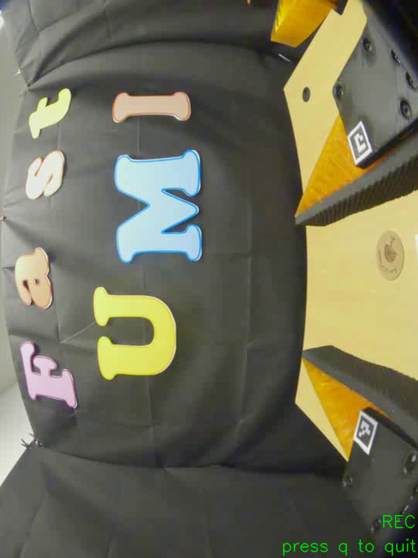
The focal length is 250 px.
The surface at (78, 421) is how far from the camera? 837 millimeters
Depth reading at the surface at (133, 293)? 843 millimeters
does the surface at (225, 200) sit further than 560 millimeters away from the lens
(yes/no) yes
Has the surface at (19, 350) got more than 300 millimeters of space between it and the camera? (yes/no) yes
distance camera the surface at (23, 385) 813 millimeters
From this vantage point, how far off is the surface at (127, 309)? 843 millimeters
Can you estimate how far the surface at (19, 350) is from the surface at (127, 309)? 725 millimeters
